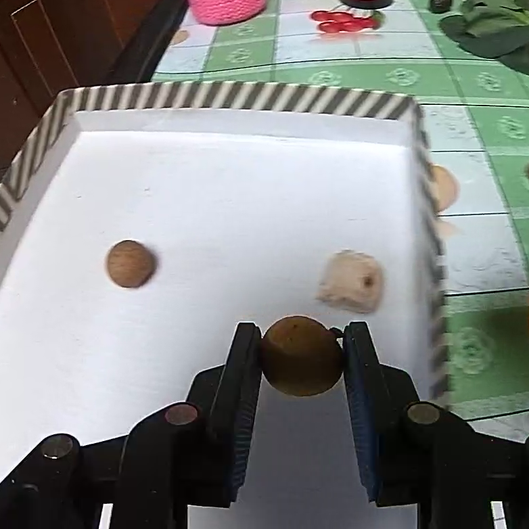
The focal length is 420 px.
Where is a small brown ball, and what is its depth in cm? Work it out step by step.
Position in the image: (300, 350)
Edges: (301, 316), (301, 396)
Apparent size = 396 - 316 = 80 px
Physical size ≈ 2.2 cm
Depth = focal length × physical size / apparent size = 420 × 2.2 / 80 = 11.6 cm
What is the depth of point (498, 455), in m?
0.068
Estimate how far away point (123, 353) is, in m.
0.171
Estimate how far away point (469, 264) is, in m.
0.197
